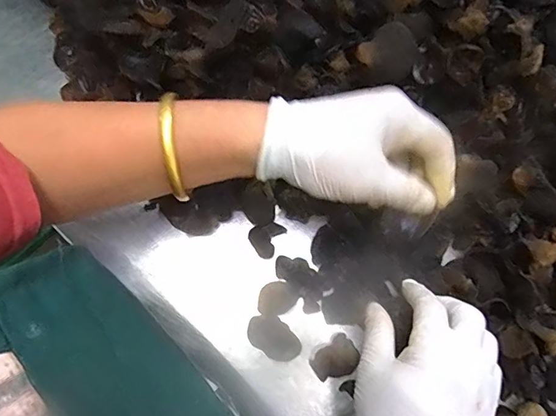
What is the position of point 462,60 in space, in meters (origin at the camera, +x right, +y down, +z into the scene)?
(0.126, -0.101, 0.315)

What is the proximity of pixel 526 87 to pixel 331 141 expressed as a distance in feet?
0.562

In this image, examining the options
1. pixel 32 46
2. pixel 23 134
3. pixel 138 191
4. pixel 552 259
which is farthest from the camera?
pixel 32 46

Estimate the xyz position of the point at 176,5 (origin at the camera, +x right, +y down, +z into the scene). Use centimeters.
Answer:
(-7.6, -15.2, 34.2)

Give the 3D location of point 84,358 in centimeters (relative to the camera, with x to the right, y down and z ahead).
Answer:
(-7.5, 5.8, 17.4)

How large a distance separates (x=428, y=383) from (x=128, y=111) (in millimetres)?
233

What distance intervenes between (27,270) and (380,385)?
0.645 ft

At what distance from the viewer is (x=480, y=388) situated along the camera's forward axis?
0.874 feet

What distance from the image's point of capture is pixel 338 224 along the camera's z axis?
0.355 metres

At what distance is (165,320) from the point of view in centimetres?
35.7

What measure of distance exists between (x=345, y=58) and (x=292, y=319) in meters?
0.206

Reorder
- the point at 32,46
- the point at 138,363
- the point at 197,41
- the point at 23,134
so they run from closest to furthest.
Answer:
the point at 138,363 → the point at 23,134 → the point at 197,41 → the point at 32,46

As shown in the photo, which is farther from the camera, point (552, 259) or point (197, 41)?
point (197, 41)

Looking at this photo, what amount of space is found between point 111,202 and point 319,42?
0.195 meters

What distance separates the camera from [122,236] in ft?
1.218

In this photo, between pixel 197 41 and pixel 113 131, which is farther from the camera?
pixel 197 41

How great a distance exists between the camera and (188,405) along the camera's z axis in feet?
0.652

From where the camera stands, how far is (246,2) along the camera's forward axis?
0.334m

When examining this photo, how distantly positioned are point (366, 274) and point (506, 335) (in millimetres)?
102

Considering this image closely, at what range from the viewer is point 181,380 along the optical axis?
8.05 inches

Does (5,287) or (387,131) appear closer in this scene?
(5,287)

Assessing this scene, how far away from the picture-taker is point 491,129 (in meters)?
0.326

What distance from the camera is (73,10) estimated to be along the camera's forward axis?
1.119ft
